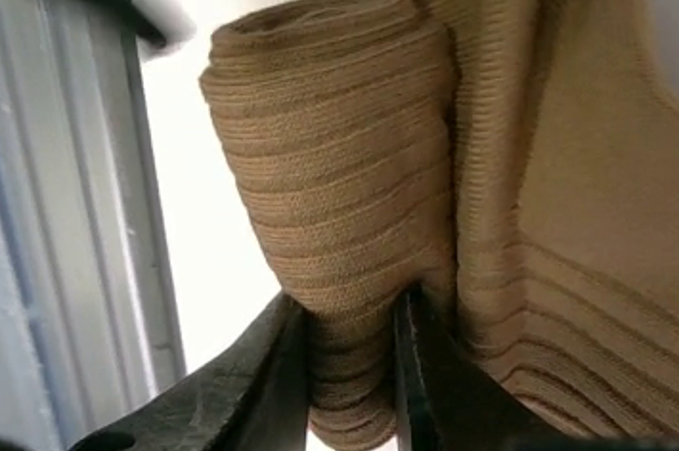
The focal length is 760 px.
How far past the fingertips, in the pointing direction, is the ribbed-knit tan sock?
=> 0.2 inches
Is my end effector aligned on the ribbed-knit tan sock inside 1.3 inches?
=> no
